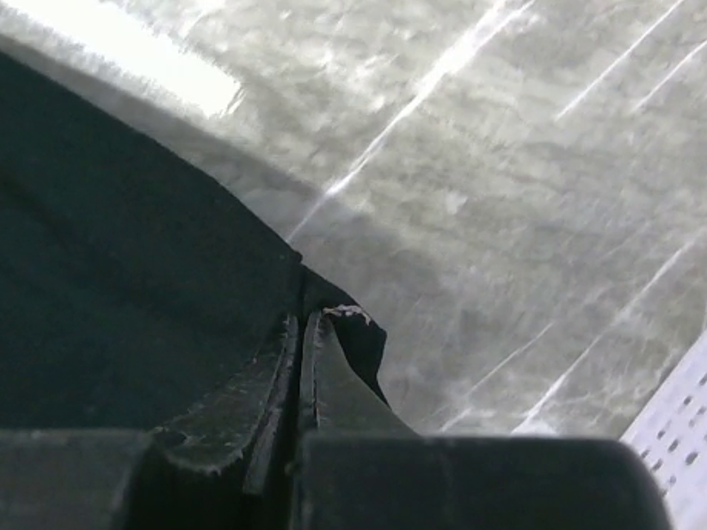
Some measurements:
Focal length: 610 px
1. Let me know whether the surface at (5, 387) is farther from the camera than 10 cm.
yes
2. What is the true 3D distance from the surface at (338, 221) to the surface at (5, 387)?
15.0 cm
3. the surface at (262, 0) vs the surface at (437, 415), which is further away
the surface at (437, 415)
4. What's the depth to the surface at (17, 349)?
23.4 cm
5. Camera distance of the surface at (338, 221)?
22.6 cm
